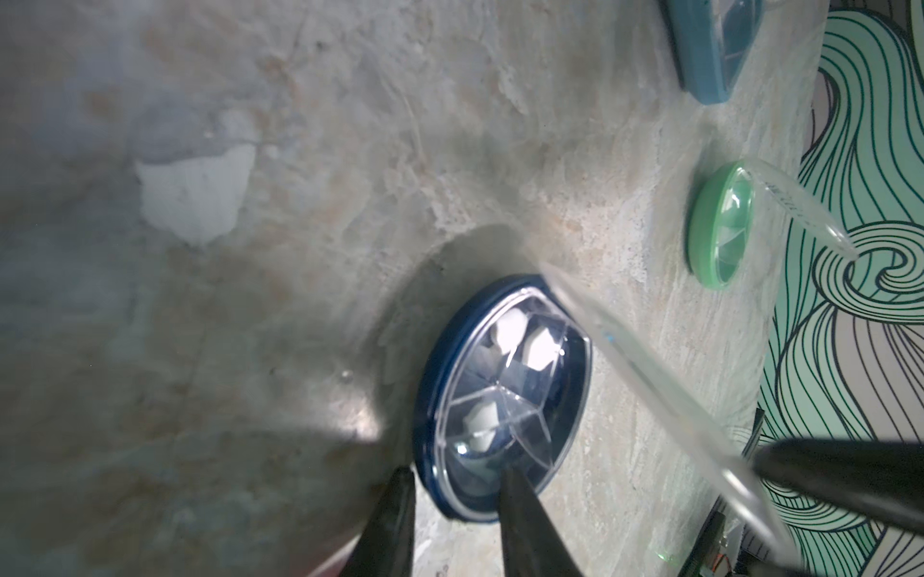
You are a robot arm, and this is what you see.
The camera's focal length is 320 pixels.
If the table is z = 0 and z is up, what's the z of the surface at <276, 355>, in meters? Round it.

Roughly 0.00 m

